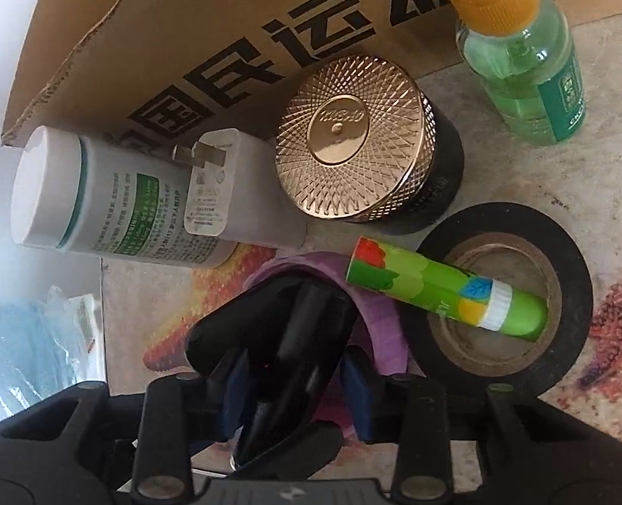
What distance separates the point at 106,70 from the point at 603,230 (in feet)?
0.597

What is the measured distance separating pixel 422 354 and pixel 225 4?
130 mm

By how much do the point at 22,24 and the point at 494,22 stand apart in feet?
3.392

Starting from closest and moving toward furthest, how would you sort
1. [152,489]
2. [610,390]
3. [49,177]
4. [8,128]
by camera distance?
[152,489], [610,390], [49,177], [8,128]

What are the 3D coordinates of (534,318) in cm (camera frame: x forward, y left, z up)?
(12.5, -6.9, -2.0)

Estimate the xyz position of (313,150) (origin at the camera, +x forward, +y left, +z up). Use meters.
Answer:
(0.147, -0.001, 0.034)

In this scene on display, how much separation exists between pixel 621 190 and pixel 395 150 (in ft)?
0.263

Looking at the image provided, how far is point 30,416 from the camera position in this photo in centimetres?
7.0

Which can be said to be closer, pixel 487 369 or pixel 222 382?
pixel 222 382

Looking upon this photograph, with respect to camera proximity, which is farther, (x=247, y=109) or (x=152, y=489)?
(x=247, y=109)

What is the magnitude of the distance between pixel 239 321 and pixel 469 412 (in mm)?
86

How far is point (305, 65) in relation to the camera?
158mm

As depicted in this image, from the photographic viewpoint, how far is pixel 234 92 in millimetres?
171

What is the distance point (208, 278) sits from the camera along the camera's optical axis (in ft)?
0.791

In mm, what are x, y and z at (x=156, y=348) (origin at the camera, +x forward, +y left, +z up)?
(268, 98, -61)

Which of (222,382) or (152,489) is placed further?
(222,382)

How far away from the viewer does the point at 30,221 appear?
0.487 ft

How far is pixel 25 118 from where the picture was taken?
0.160m

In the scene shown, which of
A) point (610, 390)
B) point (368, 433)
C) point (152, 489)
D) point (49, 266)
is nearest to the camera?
point (152, 489)

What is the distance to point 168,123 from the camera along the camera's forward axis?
190 mm

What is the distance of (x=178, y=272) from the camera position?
0.260m

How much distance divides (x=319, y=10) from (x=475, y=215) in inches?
3.28

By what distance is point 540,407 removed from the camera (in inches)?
3.02
